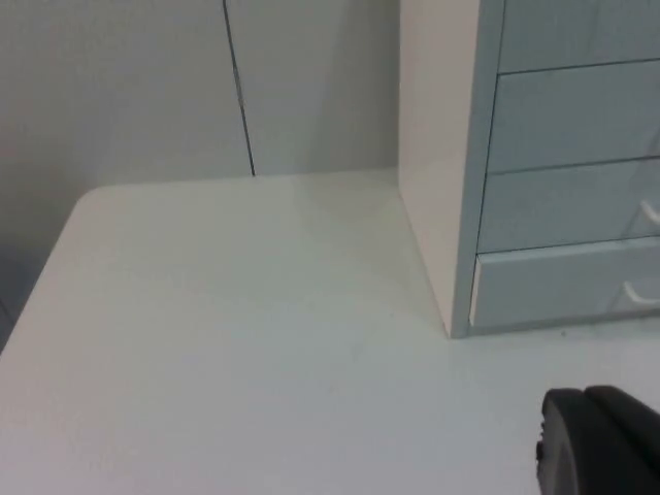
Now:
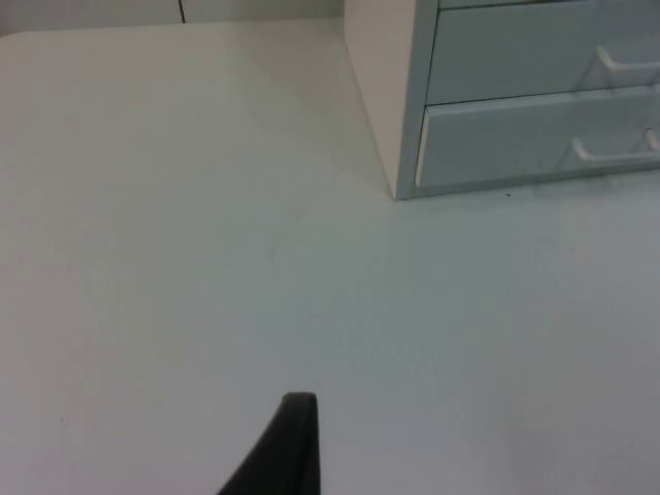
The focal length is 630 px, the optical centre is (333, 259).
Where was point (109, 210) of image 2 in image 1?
[183, 348]
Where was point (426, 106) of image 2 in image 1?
[477, 254]
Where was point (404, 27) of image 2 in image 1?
[455, 186]
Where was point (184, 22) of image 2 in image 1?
[253, 175]
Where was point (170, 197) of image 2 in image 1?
[238, 335]
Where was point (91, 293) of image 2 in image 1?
[163, 429]
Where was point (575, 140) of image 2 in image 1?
[627, 284]
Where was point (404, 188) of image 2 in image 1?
[459, 326]
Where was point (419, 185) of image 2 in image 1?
[473, 324]
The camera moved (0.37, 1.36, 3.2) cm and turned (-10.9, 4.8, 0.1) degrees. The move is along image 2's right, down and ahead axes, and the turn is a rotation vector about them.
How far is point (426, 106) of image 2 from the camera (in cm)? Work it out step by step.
In image 1: (477, 254)
Lens distortion: small
Without the rotation = (477, 254) rotated by (10.9, -4.8, -0.1) degrees = (424, 133)
Disparity in y = 133 - 106 = 27 px
Pixels from centre = 133 - 259 = -126 px
Depth = (focal length * move down - pixels from centre * move ahead) / disparity = (630 * 1.36 - (-126) * 3.2) / 27 = (856.8 - (-403.2)) / 27 = 1260 / 27 = 46.7 cm
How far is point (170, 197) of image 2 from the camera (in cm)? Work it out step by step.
In image 1: (238, 335)
Lens distortion: small
Without the rotation = (238, 335) rotated by (10.9, -4.8, -0.1) degrees = (184, 215)
Disparity in y = 215 - 197 = 18 px
Pixels from centre = 215 - 259 = -44 px
Depth = (focal length * move down - pixels from centre * move ahead) / disparity = (630 * 1.36 - (-44) * 3.2) / 18 = (856.8 - (-140.8)) / 18 = 997.6 / 18 = 55.4 cm
